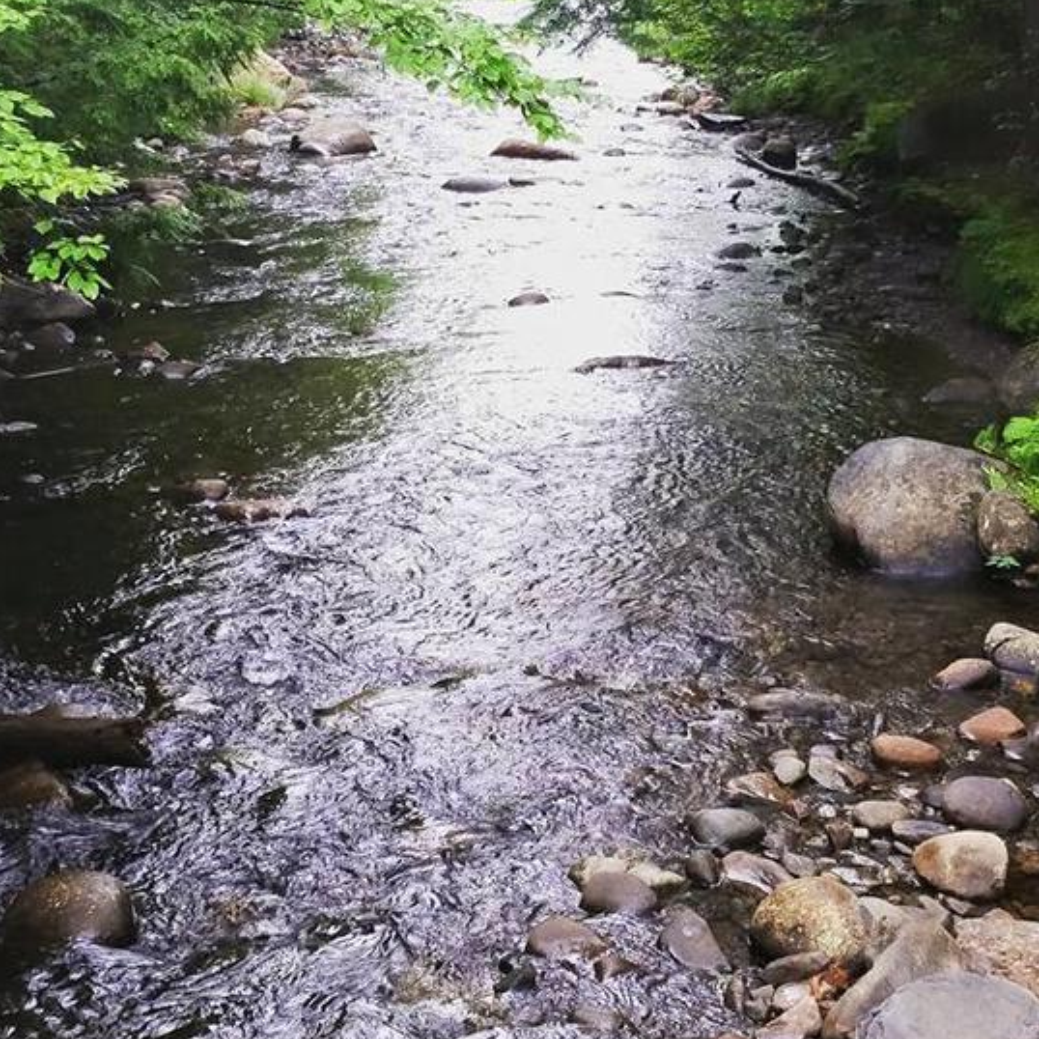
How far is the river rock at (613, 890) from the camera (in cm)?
591.0
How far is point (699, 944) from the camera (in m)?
5.598
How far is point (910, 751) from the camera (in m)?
6.824
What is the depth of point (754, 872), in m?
6.027
